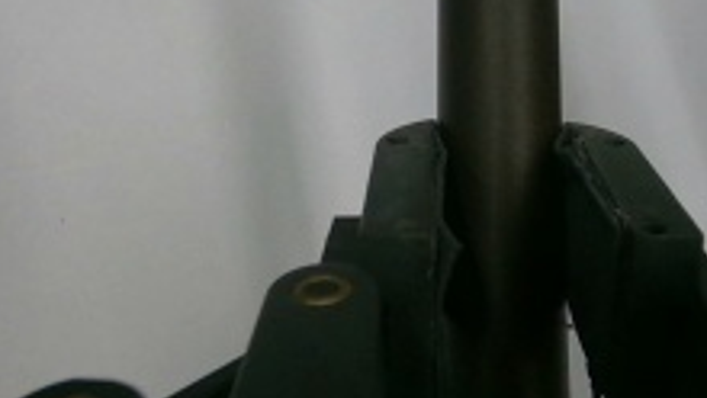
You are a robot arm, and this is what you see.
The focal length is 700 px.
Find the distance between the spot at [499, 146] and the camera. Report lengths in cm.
8.3 cm
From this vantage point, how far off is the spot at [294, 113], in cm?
19.2 cm
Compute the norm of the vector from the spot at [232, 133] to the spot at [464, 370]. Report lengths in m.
0.122 m
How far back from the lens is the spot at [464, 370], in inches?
3.3 in
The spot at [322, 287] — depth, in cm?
7.1 cm
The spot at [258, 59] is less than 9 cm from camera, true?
no
